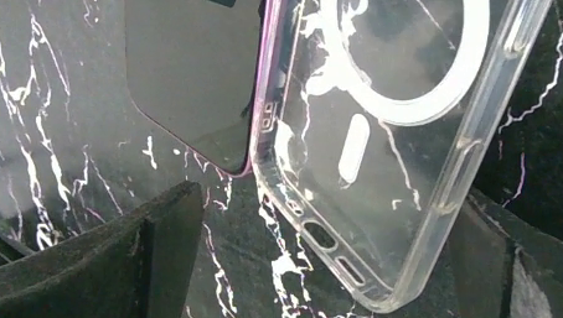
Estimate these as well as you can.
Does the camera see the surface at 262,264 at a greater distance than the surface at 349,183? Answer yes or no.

Yes.

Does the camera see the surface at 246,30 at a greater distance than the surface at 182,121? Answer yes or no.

No.

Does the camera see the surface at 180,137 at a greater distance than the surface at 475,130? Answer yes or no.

Yes.

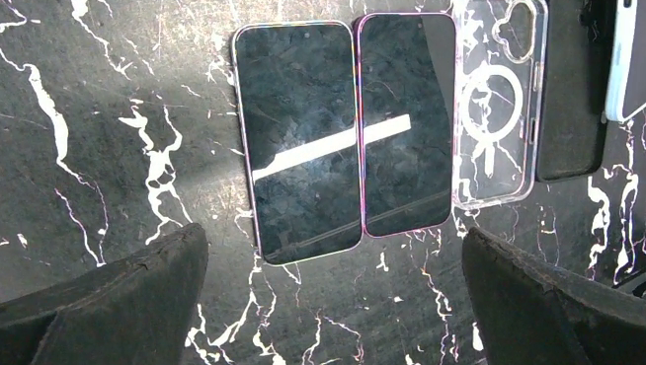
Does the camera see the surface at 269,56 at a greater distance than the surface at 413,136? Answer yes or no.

No.

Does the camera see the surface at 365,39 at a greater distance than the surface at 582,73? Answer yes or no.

No.

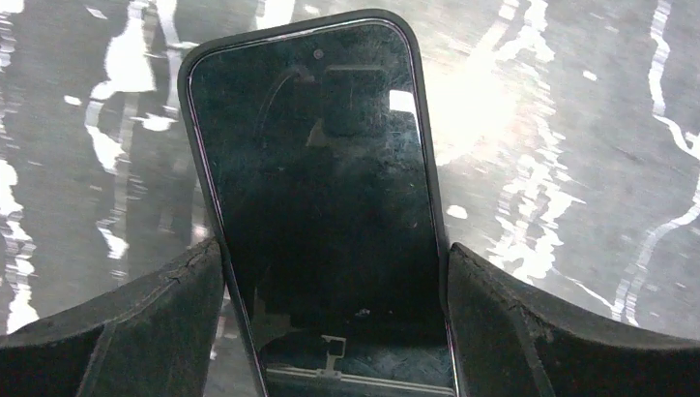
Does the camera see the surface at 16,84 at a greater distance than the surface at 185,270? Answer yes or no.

Yes.

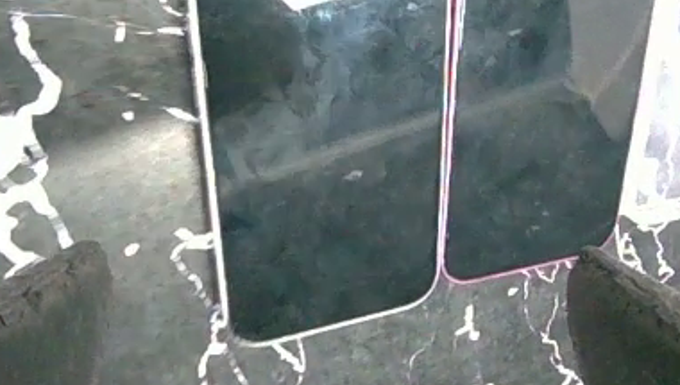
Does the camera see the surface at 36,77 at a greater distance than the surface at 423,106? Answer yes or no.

No.

